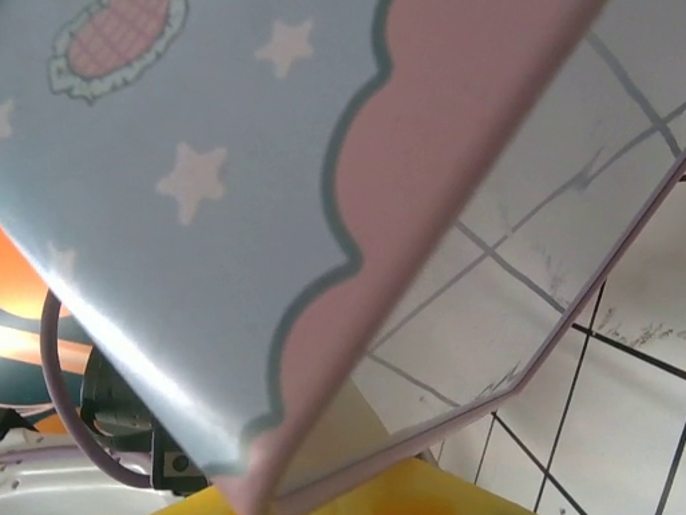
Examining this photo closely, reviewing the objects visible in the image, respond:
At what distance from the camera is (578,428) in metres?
0.335

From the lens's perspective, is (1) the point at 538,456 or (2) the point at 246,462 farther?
(1) the point at 538,456

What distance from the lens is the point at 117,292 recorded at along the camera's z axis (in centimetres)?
5.6

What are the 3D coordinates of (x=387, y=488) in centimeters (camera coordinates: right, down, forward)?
(0.6, 3.2, 7.1)

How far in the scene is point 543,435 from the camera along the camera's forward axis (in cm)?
37.4

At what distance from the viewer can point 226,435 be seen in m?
0.051

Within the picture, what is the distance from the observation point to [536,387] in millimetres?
399

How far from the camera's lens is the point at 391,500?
70mm

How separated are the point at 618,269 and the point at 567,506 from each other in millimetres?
151

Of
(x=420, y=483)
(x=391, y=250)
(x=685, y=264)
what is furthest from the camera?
(x=685, y=264)

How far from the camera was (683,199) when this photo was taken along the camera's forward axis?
0.292 metres

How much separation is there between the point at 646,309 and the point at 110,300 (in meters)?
0.314

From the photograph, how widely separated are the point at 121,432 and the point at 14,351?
0.554m

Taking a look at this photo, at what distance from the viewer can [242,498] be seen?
5.1cm

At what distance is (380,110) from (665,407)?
0.286 meters

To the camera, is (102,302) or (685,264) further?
(685,264)

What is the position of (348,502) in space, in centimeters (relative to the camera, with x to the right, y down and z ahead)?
(0.1, 3.2, 6.8)

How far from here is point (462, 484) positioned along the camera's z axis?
0.072 metres

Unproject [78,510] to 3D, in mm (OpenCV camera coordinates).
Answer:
(-196, 187, 375)

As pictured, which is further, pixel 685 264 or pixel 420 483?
pixel 685 264

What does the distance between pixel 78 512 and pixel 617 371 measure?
38.4cm

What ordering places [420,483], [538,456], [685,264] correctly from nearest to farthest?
[420,483]
[685,264]
[538,456]
